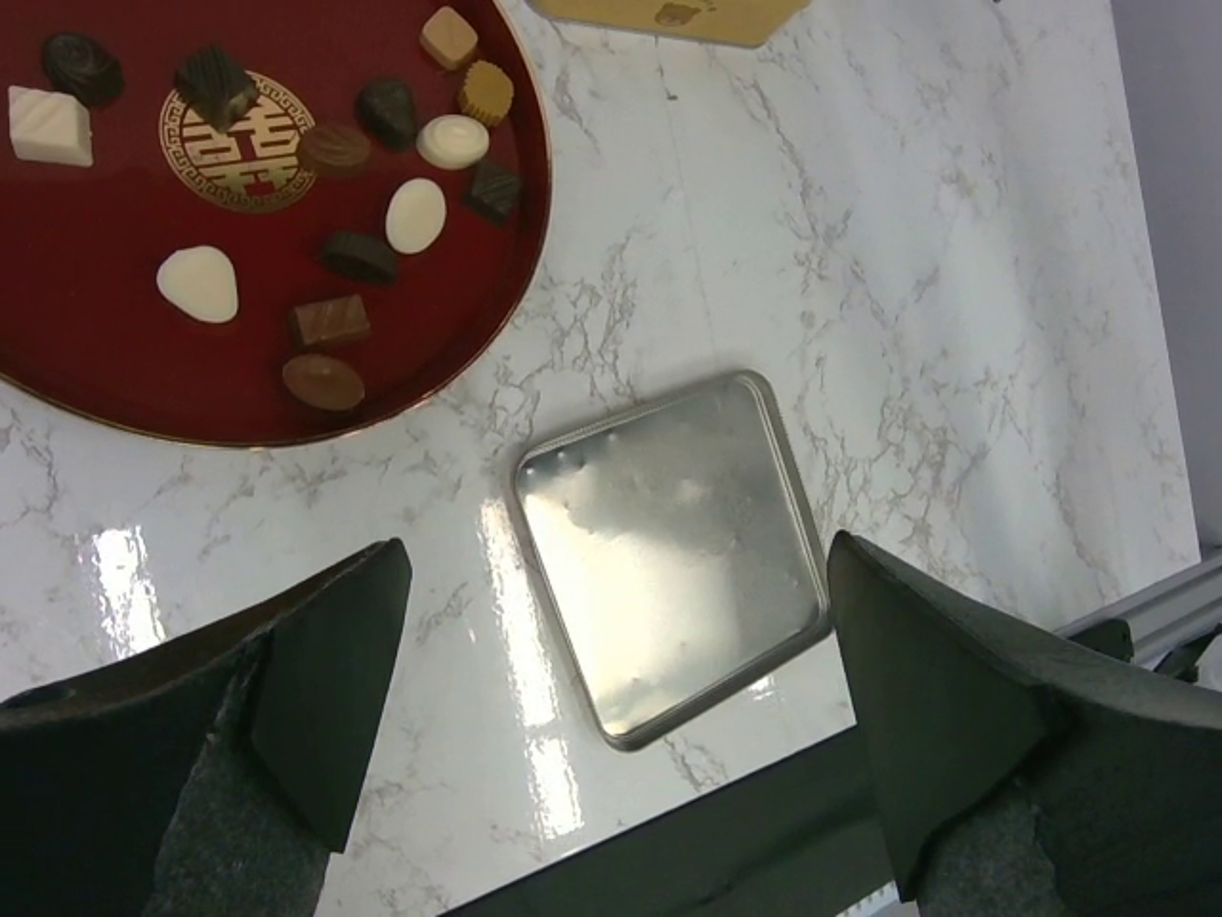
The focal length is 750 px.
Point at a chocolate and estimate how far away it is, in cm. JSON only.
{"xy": [79, 65], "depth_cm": 31.9}
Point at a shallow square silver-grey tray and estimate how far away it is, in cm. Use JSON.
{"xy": [669, 511], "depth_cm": 45.6}
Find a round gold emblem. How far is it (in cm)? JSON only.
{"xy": [243, 170], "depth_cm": 35.8}
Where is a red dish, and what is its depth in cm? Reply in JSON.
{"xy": [96, 342], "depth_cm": 32.8}
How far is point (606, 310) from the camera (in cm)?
44.5
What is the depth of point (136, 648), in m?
0.333
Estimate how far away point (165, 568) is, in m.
0.339
